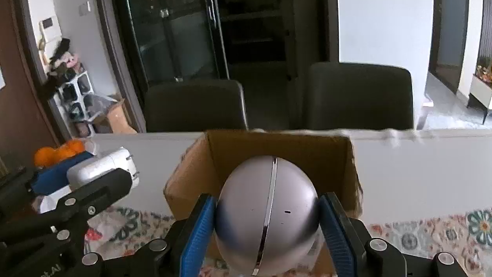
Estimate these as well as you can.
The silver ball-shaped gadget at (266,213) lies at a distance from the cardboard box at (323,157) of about 27.5 cm.
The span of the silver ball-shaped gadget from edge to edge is 5.0 cm.
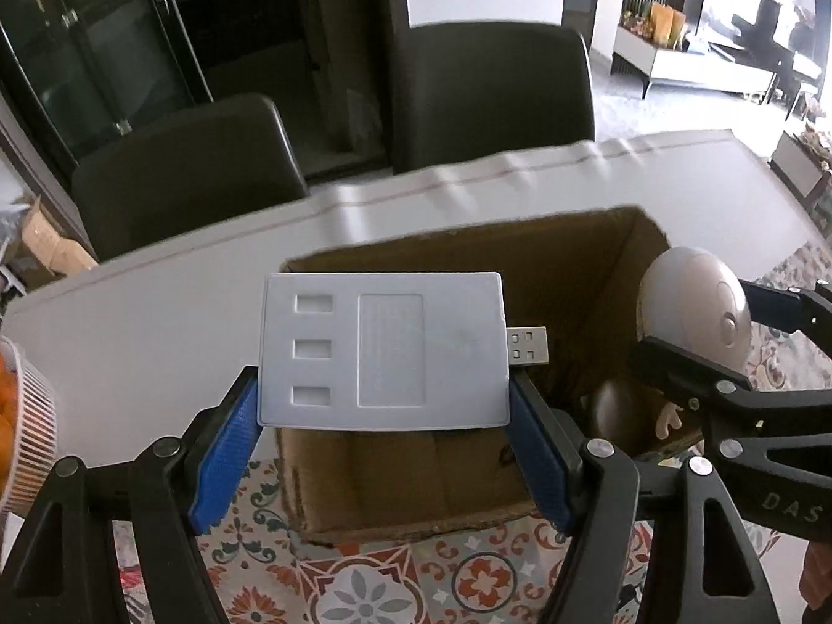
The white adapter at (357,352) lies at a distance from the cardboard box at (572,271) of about 20.0 cm.
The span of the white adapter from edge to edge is 4.6 cm.
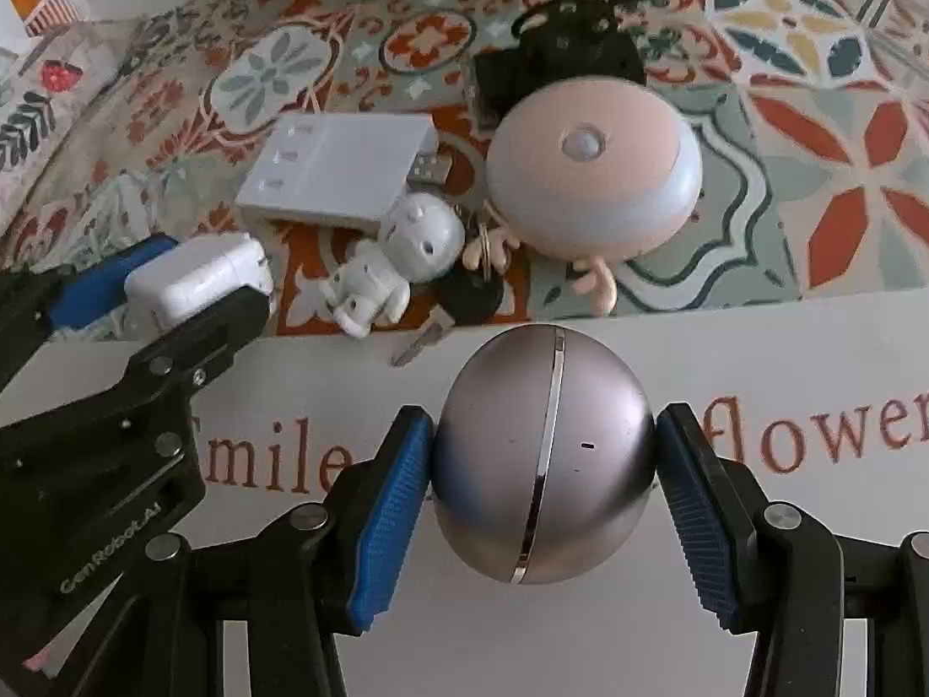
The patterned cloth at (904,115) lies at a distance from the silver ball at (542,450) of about 22.1 cm.
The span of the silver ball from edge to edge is 5.0 cm.
